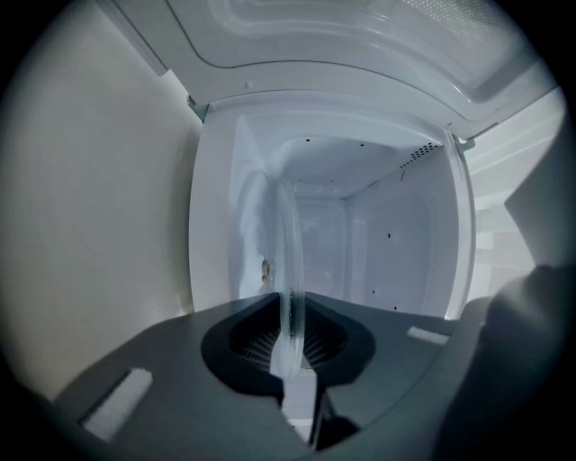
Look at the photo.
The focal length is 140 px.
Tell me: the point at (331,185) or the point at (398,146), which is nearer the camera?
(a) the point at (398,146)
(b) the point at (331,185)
a
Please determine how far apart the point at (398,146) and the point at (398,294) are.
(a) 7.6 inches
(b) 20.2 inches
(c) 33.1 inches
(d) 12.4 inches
a
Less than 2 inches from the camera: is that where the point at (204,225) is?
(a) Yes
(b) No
b
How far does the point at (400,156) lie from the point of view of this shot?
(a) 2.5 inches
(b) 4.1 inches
b
